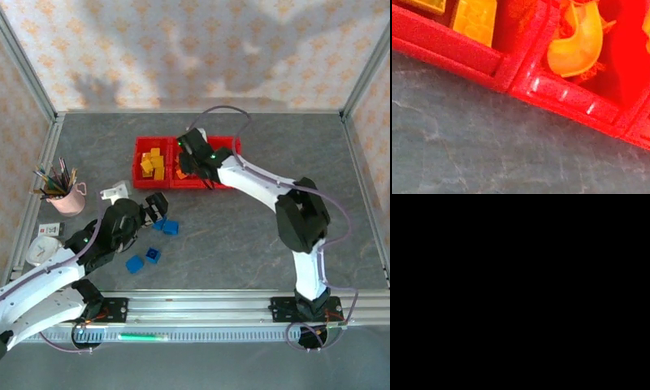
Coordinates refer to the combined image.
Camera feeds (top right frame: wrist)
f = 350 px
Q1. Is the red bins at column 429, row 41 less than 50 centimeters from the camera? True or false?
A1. True

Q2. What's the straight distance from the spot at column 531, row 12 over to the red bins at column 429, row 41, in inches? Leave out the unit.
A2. 3.0

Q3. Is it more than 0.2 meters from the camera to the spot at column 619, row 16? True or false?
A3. True

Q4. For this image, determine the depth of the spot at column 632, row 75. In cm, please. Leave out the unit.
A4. 32.4

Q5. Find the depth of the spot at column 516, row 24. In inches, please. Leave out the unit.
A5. 11.1

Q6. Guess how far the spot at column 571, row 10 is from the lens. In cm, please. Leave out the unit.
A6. 31.5

